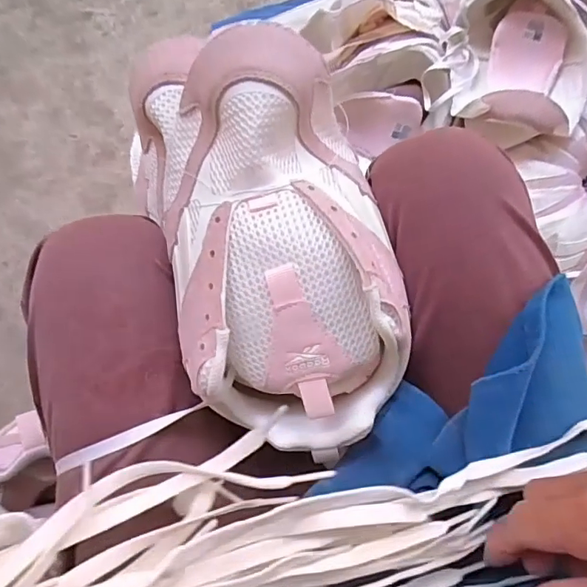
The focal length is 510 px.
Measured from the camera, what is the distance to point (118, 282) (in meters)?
0.30

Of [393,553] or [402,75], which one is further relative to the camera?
[402,75]

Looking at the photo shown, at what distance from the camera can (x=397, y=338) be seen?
26.7 cm

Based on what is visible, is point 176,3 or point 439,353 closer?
point 439,353

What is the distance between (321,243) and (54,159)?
76.1 cm

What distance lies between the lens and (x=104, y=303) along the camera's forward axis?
0.29 meters

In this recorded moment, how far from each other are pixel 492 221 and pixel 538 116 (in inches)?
16.18

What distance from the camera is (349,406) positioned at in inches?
11.82

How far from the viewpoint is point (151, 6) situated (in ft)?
3.17

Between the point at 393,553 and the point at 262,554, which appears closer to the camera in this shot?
the point at 262,554

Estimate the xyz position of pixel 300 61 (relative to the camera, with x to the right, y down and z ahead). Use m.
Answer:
(0.004, -0.122, 0.265)

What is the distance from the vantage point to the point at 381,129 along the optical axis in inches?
26.90

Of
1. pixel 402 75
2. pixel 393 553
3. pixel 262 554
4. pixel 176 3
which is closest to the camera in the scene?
pixel 262 554

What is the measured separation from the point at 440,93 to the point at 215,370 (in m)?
0.55

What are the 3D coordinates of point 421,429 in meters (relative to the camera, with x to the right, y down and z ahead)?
(0.076, 0.081, 0.301)

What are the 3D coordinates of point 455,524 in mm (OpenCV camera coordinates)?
(80, 113, 248)

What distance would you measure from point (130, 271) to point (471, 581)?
25.6cm

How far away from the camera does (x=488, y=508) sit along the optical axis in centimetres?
25.1

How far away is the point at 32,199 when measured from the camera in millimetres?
852

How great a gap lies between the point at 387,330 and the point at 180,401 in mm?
129

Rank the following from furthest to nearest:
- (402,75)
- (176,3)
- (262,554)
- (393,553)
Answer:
1. (176,3)
2. (402,75)
3. (393,553)
4. (262,554)

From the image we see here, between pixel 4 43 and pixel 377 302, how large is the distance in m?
1.01

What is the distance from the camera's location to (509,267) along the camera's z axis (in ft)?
0.94
